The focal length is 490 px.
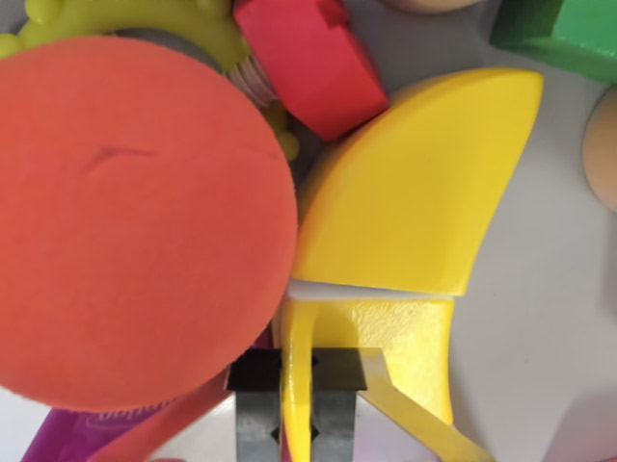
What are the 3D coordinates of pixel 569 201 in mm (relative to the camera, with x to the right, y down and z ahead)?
(62, -10, 130)

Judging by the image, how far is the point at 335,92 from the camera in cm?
8.9

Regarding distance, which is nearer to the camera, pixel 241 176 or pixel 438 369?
pixel 241 176

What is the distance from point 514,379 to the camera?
5.78 inches

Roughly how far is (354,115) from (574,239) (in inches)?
2.88

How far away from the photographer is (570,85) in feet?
0.396

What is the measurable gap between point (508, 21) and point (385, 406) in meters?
0.080

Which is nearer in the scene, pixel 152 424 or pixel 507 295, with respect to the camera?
pixel 152 424

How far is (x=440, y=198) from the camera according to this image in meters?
0.101

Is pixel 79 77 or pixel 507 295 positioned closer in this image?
pixel 79 77

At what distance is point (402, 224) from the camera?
0.332 feet

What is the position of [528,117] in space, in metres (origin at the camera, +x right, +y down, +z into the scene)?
(0.040, -0.024, 0.101)

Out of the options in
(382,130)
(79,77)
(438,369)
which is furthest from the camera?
(438,369)

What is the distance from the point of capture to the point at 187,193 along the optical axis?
0.221ft

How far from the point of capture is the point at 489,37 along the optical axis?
0.116 m

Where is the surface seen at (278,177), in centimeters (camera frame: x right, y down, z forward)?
(-0.6, -0.9, 7.3)

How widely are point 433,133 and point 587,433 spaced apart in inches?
4.31

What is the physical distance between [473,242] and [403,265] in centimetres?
1.5

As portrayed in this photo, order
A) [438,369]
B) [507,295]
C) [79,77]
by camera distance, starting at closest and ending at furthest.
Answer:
[79,77] → [438,369] → [507,295]

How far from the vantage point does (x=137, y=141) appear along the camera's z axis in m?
0.064

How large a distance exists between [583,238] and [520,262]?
0.054 ft

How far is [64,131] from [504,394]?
0.131m

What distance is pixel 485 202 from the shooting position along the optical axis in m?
0.104
